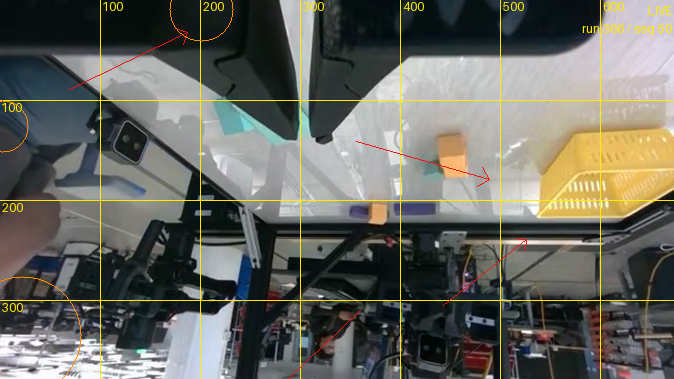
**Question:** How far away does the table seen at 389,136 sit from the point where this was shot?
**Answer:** Around 0.495 metres

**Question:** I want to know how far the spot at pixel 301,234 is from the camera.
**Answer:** Around 0.904 metres

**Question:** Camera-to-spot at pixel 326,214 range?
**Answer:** Around 0.775 metres

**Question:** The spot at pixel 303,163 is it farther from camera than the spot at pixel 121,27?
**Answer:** Yep

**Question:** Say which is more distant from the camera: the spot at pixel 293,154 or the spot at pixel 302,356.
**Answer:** The spot at pixel 302,356

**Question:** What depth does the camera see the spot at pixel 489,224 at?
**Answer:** Around 0.775 metres

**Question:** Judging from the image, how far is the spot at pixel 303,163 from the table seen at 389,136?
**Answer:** Around 0.158 metres

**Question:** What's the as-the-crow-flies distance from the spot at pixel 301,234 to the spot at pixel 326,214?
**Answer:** Around 0.159 metres

